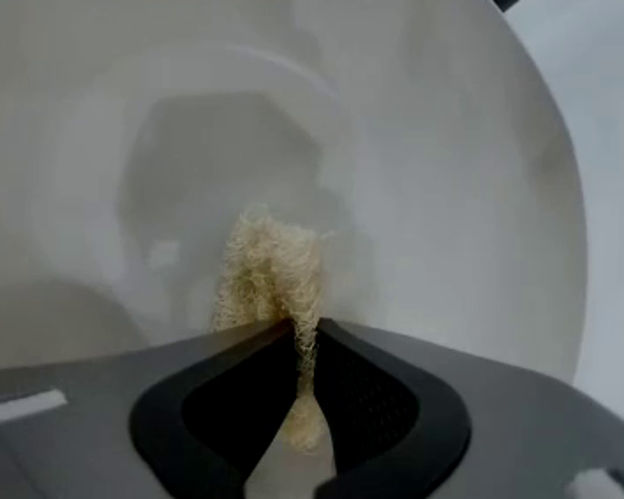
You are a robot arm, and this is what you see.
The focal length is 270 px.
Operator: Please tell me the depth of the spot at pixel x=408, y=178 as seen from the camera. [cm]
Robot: Roughly 13.7 cm
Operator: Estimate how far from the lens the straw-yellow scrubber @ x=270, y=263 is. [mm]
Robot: Roughly 118 mm
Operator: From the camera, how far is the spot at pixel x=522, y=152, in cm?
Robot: Roughly 10.6 cm
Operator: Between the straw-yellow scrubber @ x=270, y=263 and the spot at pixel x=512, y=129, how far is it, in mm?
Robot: Roughly 134 mm
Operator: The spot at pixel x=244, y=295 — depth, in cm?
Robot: Roughly 12.6 cm
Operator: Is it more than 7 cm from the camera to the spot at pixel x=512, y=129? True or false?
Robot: True
